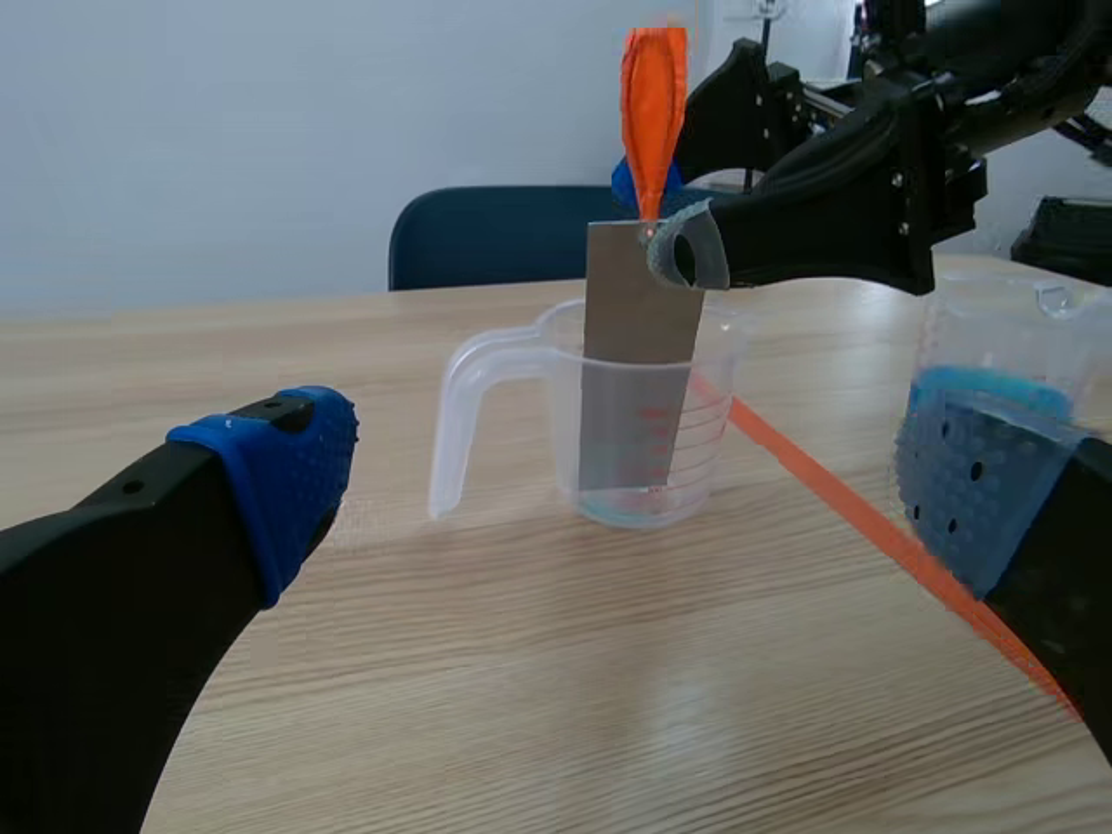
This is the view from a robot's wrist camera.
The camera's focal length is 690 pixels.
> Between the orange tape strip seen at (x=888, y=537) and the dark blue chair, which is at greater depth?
the dark blue chair
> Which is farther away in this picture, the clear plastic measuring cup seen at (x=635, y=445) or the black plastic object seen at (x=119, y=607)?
the clear plastic measuring cup
